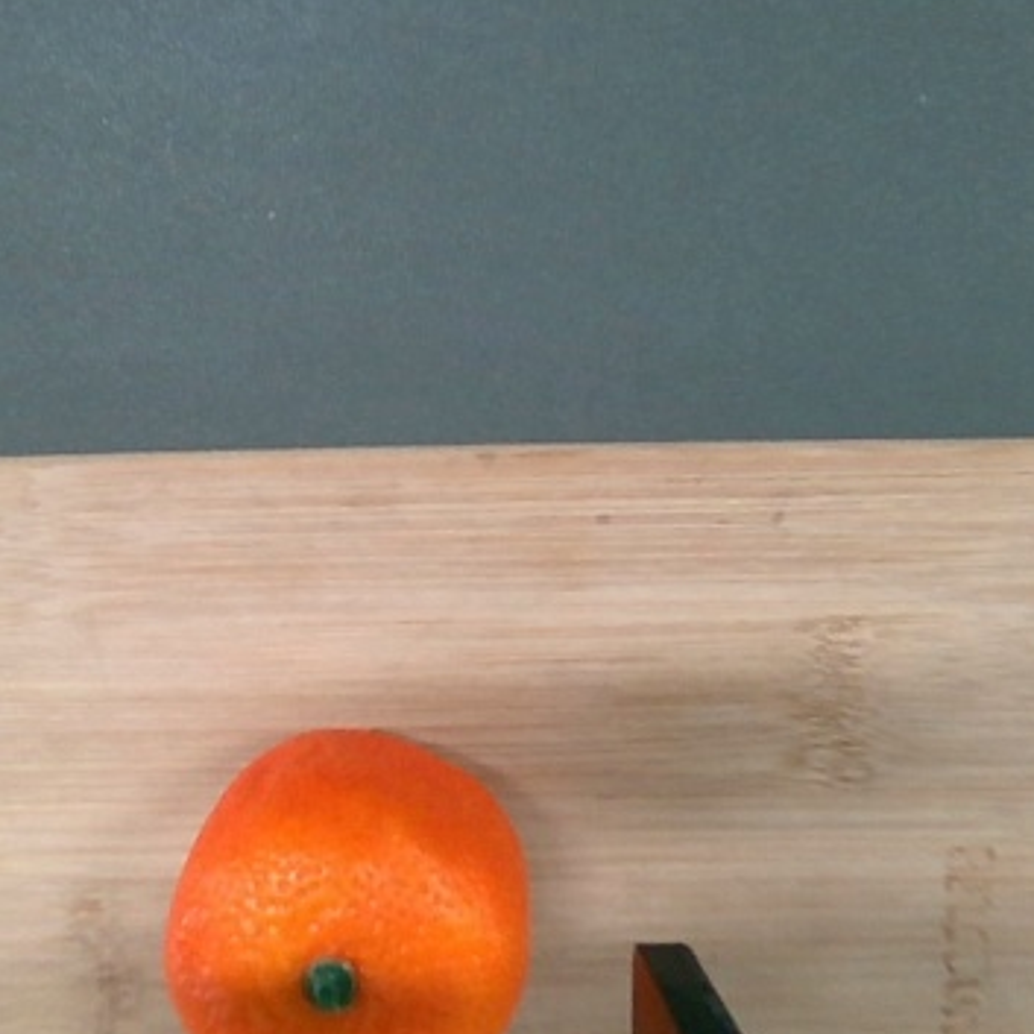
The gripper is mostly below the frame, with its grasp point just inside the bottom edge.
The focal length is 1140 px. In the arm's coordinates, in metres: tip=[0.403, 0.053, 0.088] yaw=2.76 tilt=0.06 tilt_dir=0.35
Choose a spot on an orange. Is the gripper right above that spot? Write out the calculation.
Orange: at (347, 915)
Going straight down, the gripper lands at: (323, 944)
Offset right in the picture ≈ 0.004 m
Offset up in the picture ≈ 0.005 m
Picture right, in the arm's axes = (cos(yaw), sin(yaw)) = (cos(2.76), sin(2.76)) = (-0.928, 0.372)
Picture up, in the arm's axes = (-sin(yaw), cos(yaw)) = (-0.372, -0.928)
Move = offset right × picture right + offset up × picture up = 0.004 × (-0.928, 0.372) + 0.005 × (-0.372, -0.928) = (-0.006, -0.003) m
New position = tip + move = (0.403, 0.053) + (-0.006, -0.003) = (0.397, 0.050) m
Length of the move = √((-0.006)² + (-0.003)²) = 0.007 m
Lined up (within 0.02 m)? 0.007 < 0.02, so yes
